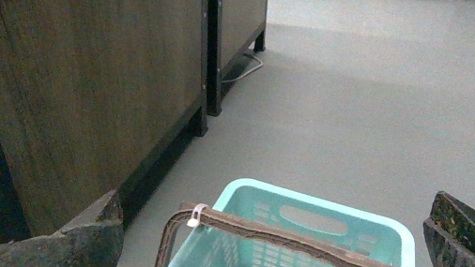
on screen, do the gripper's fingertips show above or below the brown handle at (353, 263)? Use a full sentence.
The gripper's fingertips appear above the brown handle at (353, 263) in the camera image.
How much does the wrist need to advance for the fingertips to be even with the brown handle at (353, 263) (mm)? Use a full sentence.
Measured along the approach axis, the fingertips are short of the brown handle at (353, 263) by 147mm.
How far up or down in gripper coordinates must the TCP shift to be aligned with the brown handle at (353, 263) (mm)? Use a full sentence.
The up/down move of the end effector in its own frame that lines it up with the brown handle at (353, 263) is 205mm down.
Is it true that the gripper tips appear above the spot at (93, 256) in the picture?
Yes.
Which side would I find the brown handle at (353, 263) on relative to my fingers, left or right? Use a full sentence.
The side of the gripper that the brown handle at (353, 263) is on is the right.
